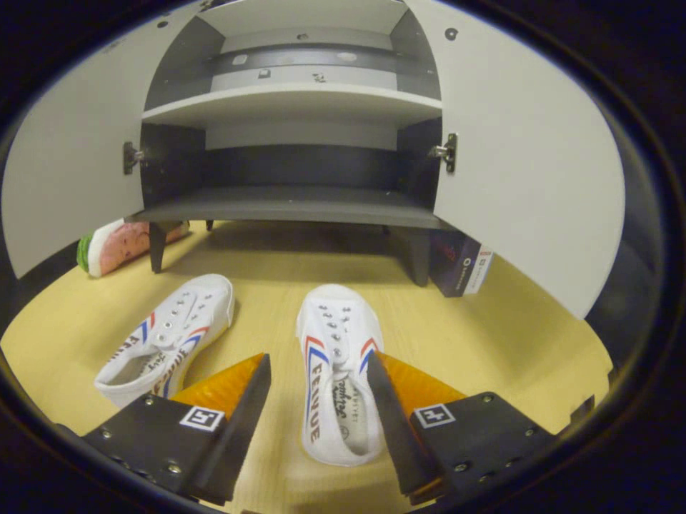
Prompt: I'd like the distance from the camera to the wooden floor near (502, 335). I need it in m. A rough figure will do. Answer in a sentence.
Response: The distance between the lens and the wooden floor near (502, 335) is 0.30 meters.

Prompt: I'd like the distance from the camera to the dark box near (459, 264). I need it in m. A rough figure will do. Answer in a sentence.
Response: The distance between the lens and the dark box near (459, 264) is 0.35 meters.

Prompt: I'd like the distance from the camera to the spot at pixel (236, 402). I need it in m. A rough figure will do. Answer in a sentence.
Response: The distance between the lens and the spot at pixel (236, 402) is 0.08 meters.

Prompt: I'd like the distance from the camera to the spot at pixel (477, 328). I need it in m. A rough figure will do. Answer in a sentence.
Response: The distance between the lens and the spot at pixel (477, 328) is 0.31 meters.

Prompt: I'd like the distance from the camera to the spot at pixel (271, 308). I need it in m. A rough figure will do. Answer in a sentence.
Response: The distance between the lens and the spot at pixel (271, 308) is 0.33 meters.

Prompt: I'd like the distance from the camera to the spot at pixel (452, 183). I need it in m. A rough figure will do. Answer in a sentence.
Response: The distance between the lens and the spot at pixel (452, 183) is 0.28 meters.

